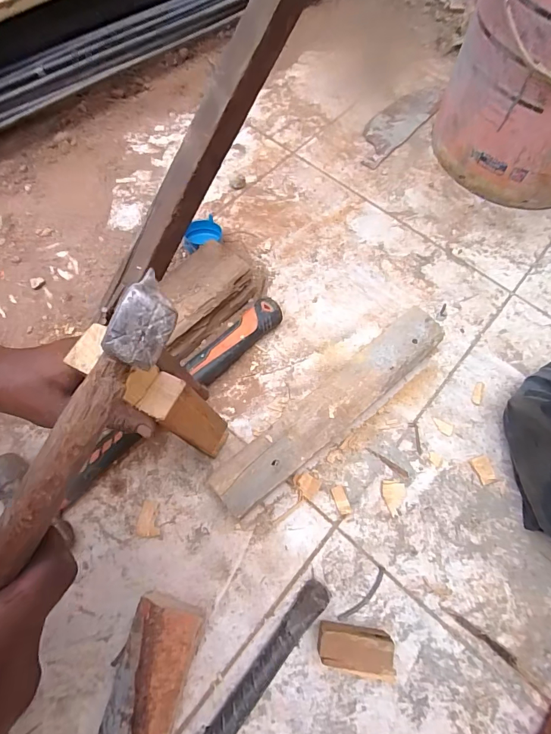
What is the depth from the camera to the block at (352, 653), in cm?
36.2
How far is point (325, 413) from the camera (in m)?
0.431
